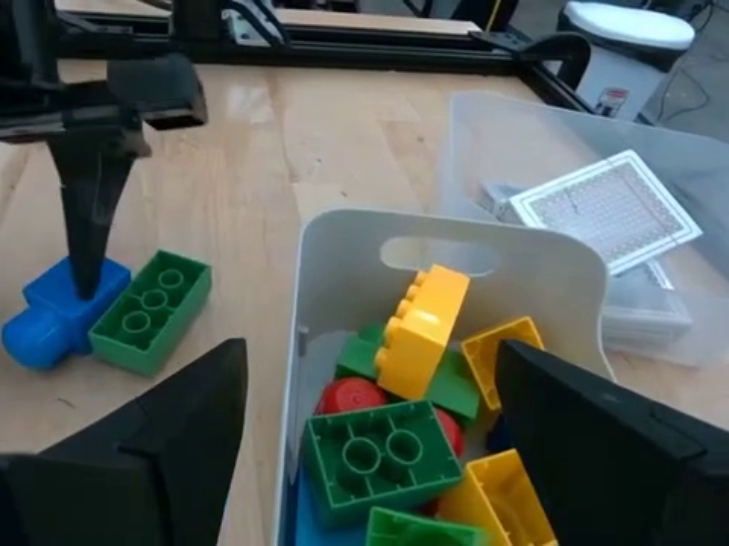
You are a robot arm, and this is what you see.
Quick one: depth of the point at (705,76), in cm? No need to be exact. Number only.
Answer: 342
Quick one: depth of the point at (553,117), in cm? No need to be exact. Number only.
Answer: 34
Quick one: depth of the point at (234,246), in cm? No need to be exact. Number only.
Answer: 30
